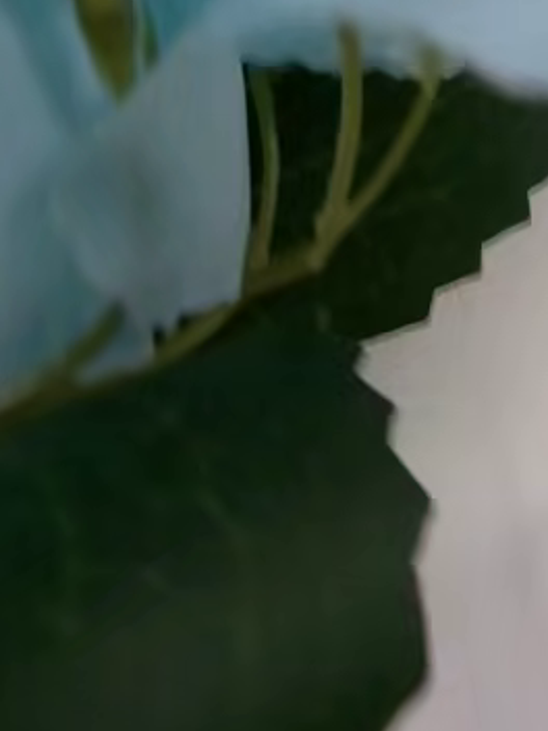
Camera-to-spot at pixel (x=451, y=416) range, in inches?
Answer:
6.2 inches
I'd like the distance from the camera to the spot at pixel (x=443, y=383). Give it in inches.
Answer:
6.1 inches
I'd like to know which is nearer the camera: the spot at pixel (x=453, y=715) or the spot at pixel (x=418, y=352).
Answer:
the spot at pixel (x=418, y=352)
Give me the range from the camera to the spot at pixel (x=495, y=628). Give it in inches.
Answer:
7.2 inches
What's the depth of the spot at pixel (x=497, y=632) in this frame, in inches?
Answer:
7.2 inches
Please report the distance between the lens and the spot at pixel (x=513, y=432). Give it in inches.
Answer:
6.5 inches
